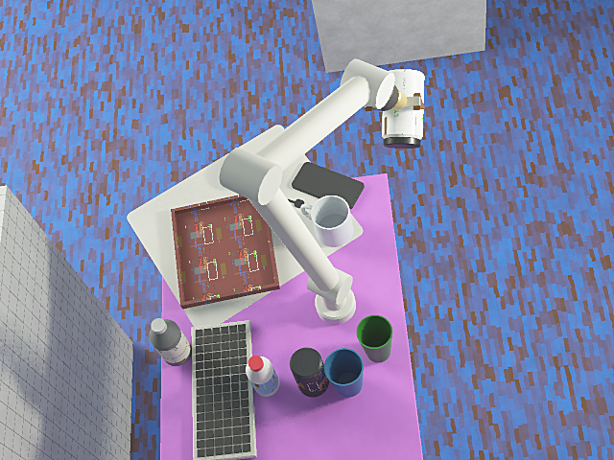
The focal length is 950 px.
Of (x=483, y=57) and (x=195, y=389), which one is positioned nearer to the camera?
(x=195, y=389)

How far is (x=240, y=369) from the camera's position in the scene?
2014 millimetres

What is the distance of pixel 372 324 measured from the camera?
1958mm

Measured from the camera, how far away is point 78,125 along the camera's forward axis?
3.468m

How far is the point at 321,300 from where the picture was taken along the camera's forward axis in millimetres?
2045

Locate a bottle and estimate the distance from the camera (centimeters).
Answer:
(170, 341), 196.2 centimeters

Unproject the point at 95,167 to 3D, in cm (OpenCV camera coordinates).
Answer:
(-74.9, -22.3, 336.6)

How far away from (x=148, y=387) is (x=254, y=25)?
144.4cm

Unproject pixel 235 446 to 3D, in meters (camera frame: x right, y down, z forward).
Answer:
(-0.146, 0.441, 1.936)

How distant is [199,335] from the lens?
6.777 feet

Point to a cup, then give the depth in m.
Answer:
(344, 371), 1.984 m

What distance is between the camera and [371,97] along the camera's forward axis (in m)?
1.615

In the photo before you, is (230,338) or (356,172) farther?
(356,172)

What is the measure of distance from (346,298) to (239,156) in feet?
2.273

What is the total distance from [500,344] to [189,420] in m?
1.181

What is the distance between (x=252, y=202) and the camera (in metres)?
1.486

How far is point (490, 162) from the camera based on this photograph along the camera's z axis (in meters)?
3.145

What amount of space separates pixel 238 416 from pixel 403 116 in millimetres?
700

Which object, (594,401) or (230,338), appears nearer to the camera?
(230,338)
